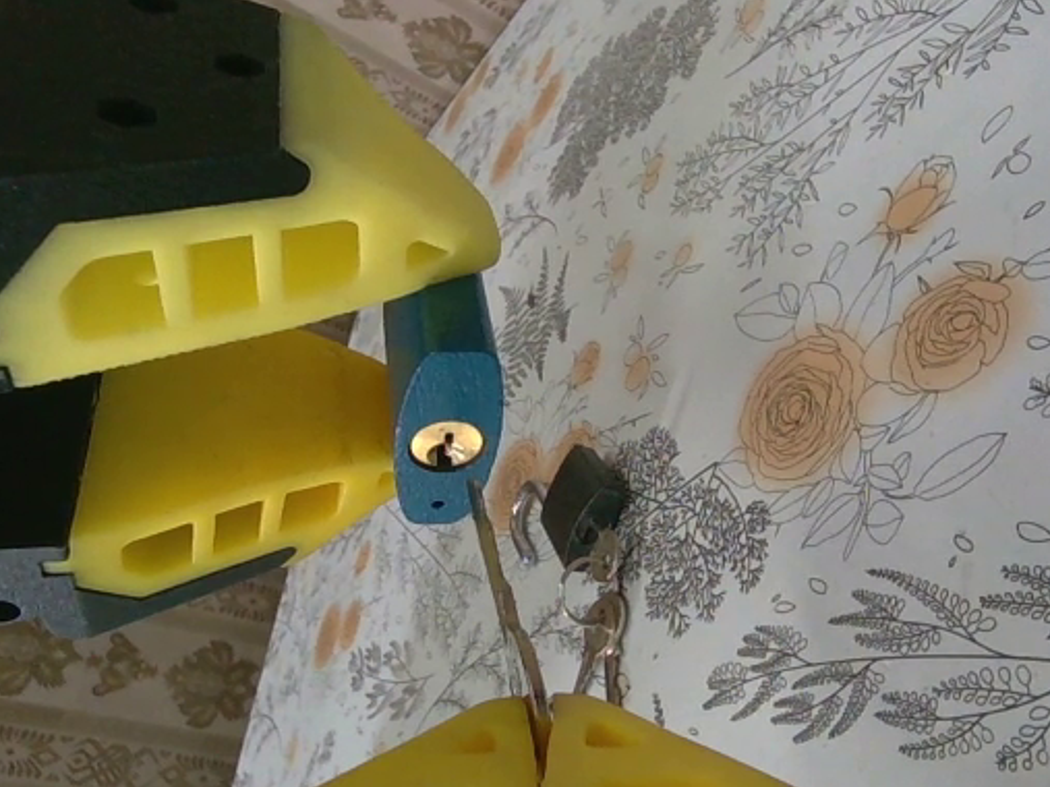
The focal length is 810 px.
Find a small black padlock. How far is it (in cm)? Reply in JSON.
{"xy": [589, 491], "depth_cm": 25.1}
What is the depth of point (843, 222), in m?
0.208
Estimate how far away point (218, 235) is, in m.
0.087
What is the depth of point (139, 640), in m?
0.634
